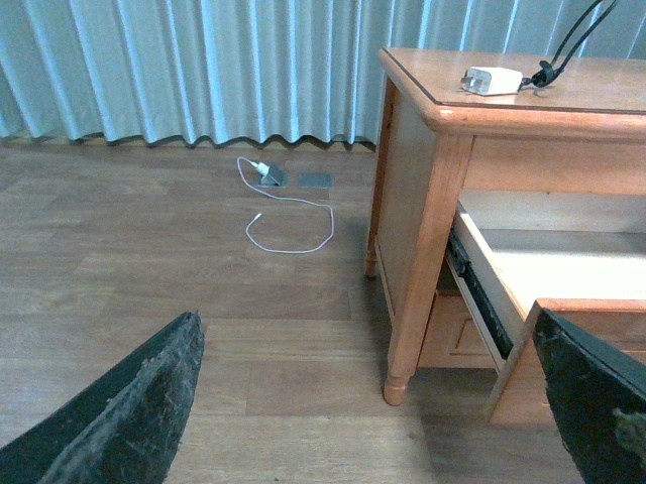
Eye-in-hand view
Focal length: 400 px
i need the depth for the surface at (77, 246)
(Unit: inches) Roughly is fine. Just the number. 41
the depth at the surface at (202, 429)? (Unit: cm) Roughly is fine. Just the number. 64
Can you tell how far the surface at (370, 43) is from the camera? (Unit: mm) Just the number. 1465
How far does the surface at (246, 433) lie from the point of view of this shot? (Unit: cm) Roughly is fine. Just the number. 64
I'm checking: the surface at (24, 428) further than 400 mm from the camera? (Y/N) Y
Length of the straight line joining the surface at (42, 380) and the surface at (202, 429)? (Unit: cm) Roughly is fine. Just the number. 32
